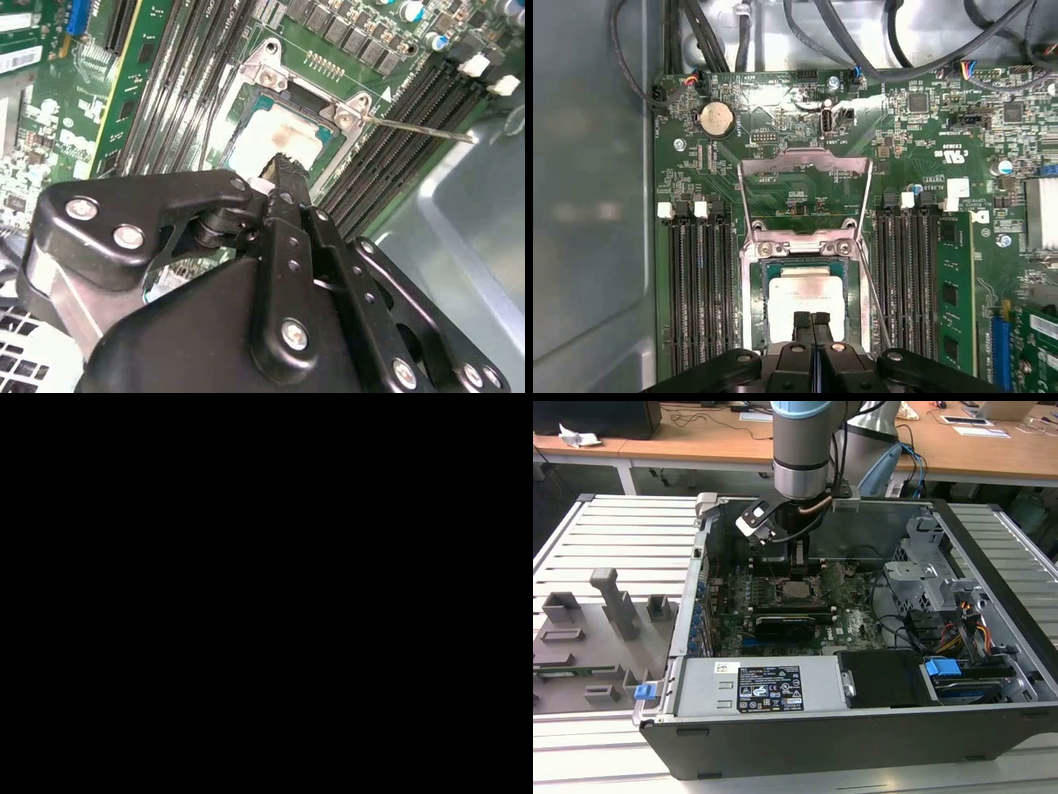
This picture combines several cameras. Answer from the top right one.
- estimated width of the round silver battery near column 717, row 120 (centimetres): 2.1
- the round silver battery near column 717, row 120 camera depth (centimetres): 19.2
